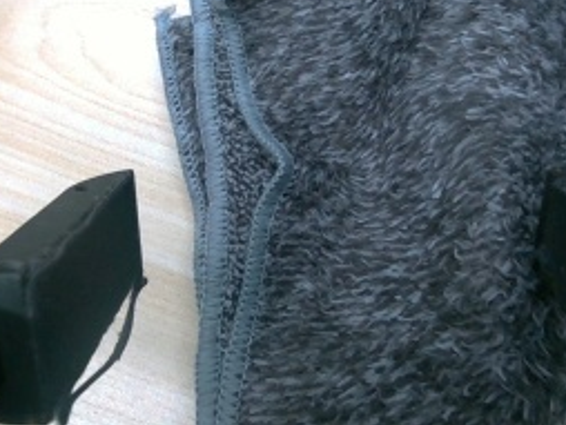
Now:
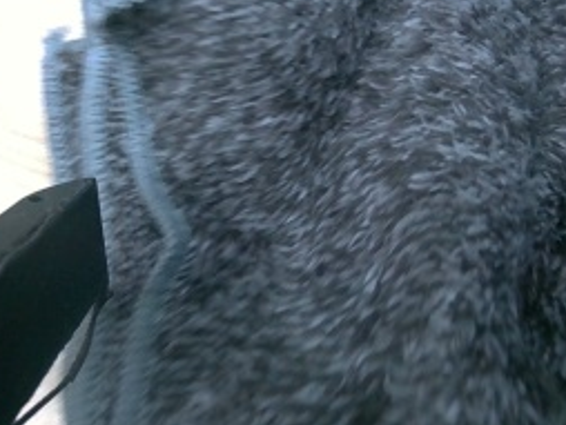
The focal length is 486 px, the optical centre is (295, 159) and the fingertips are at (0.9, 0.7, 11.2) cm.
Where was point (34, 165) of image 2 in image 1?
[150, 120]
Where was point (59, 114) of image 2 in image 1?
[173, 76]
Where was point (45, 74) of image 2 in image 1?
[159, 44]
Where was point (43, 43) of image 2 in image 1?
[154, 20]
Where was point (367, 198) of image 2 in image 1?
[430, 132]
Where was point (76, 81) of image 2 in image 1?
[187, 49]
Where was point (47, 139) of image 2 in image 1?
[165, 95]
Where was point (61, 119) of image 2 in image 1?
[174, 79]
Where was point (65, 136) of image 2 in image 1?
[179, 93]
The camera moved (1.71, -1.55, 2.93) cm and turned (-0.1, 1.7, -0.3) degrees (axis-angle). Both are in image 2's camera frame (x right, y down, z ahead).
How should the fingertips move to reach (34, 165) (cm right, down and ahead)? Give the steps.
Match in image 1: (150, 120)
Lens distortion: small
Corrected for the turn = (150, 120) rotated by (0.1, -1.7, 0.3) degrees = (134, 118)
Shift in x = 134 − 34 = 100 px
Pixels from centre = 134 − 295 = -161 px
Depth = (focal length × move right − pixels from centre × move ahead) ÷ shift = (486 × 1.71 − (-161) × 2.93) ÷ 100 = (831.06 − (-471.73)) ÷ 100 = 1302.79 ÷ 100 = 13.0 cm
Right of the camera = (x − centre x) × depth ÷ focal length = (34 − 295) × 13.0 ÷ 486 = -7.0 cm
Down from the camera = (y − centre y) × depth ÷ focal length = (165 − 159) × 13.0 ÷ 486 = 0.2 cm
Offset = (right, down, depth) − fingertips = (-7.0, 0.2, 13.0) − (0.9, 0.7, 11.2) = (-7.9, -0.5, 1.8) cm
If I closed now, would that point be between the fingertips? no
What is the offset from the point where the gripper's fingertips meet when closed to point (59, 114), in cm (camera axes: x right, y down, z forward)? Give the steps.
Match in image 1: (173, 76)
Lens distortion: small
Corrected for the turn = (173, 76) rotated by (0.1, -1.7, 0.3) degrees = (158, 74)
Shift in x = 158 − 59 = 99 px
Pixels from centre = 158 − 295 = -137 px
Depth = (focal length × move right − pixels from centre × move ahead) ÷ shift = (486 × 1.71 − (-137) × 2.93) ÷ 99 = (831.06 − (-401.41)) ÷ 99 = 1232.47 ÷ 99 = 12.4 cm
Right of the camera = (x − centre x) × depth ÷ focal length = (59 − 295) × 12.4 ÷ 486 = -6.0 cm
Down from the camera = (y − centre y) × depth ÷ focal length = (114 − 159) × 12.4 ÷ 486 = -1.1 cm
Offset = (right, down, depth) − fingertips = (-6.0, -1.1, 12.4) − (0.9, 0.7, 11.2) = (-6.9, -1.8, 1.2) cm
If I closed now, would that point be between the fingertips? no
